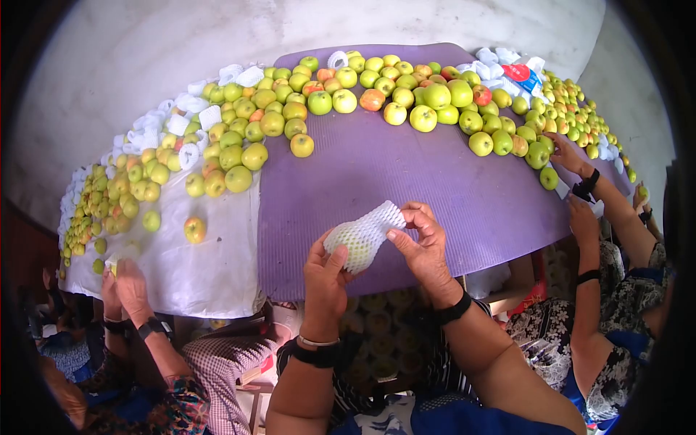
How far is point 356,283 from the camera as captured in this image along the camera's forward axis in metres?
0.377

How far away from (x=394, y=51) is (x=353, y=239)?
753 millimetres

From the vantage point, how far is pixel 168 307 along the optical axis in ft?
1.288

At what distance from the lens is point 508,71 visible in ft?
1.692

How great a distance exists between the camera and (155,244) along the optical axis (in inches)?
18.32

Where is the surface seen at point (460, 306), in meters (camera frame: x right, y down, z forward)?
(0.171, 0.131, 0.268)

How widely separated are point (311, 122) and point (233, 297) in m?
0.462

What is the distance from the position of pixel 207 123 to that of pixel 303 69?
0.347 metres

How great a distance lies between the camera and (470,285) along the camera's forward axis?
0.658 m

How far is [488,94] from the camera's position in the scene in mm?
432

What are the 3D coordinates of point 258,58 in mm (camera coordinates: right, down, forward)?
(-306, -578, 626)

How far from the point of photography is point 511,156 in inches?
18.13

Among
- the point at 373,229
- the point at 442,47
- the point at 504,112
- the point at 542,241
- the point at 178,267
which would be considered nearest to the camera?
the point at 373,229

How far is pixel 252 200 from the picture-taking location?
1.583ft

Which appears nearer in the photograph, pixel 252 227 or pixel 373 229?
pixel 373 229

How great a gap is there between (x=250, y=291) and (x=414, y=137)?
1.642ft

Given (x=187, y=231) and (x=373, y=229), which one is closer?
(x=373, y=229)

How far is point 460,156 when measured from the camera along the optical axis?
47.6cm

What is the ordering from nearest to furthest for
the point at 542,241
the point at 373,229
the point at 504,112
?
the point at 373,229 < the point at 542,241 < the point at 504,112

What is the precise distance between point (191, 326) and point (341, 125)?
2.694ft

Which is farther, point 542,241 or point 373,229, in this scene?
point 542,241

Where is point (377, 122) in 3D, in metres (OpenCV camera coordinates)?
(0.093, -0.236, 0.529)

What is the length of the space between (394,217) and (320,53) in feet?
2.290
